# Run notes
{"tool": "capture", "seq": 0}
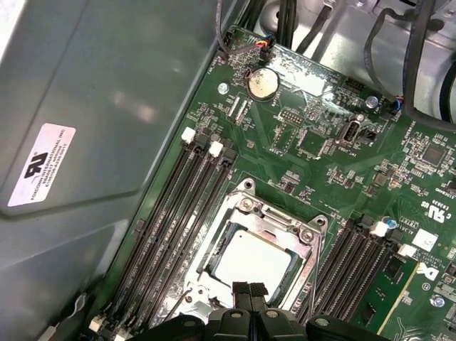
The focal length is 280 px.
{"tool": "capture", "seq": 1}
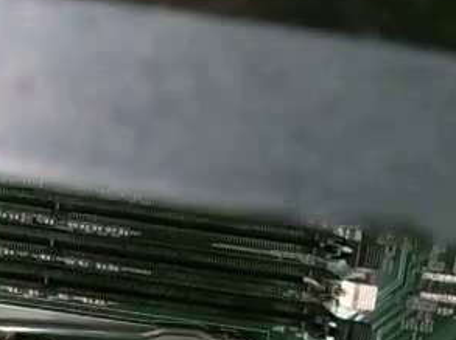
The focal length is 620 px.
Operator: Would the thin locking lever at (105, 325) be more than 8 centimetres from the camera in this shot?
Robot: yes
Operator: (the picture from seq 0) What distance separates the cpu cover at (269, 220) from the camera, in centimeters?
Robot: 19.1 centimetres, roughly.
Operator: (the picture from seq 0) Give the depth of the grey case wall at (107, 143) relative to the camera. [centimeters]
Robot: Roughly 12.8 centimetres from the viewpoint.
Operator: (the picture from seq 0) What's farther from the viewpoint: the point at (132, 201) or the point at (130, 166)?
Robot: The point at (132, 201).
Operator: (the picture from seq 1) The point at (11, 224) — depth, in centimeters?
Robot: Its depth is about 16.2 centimetres.
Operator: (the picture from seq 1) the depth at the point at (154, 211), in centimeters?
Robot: Roughly 16.7 centimetres from the viewpoint.
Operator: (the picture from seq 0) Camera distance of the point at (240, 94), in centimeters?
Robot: That's 19.6 centimetres.
